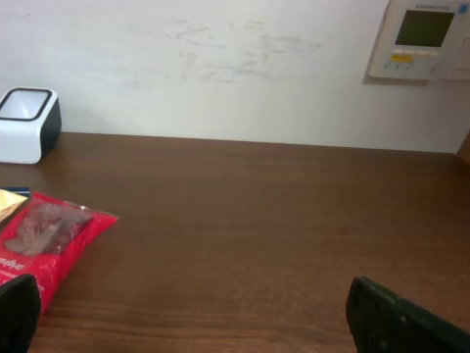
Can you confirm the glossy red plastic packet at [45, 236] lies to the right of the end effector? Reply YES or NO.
NO
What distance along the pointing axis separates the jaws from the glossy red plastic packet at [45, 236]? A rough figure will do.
19 centimeters
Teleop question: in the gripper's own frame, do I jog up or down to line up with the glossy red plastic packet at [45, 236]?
down
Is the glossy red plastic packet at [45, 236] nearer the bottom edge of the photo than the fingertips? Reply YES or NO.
NO
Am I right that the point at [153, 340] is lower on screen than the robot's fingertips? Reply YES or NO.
YES
